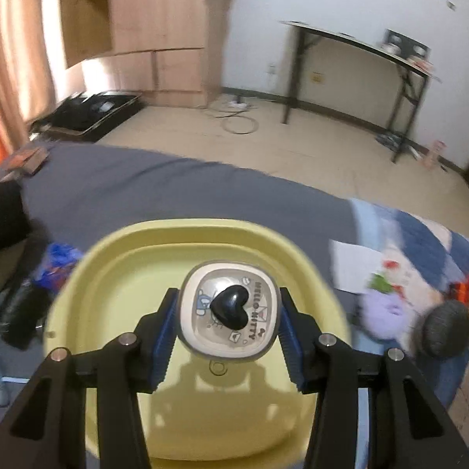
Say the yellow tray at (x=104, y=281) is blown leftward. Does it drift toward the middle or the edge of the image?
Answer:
The edge.
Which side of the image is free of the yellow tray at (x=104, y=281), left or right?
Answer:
Right.
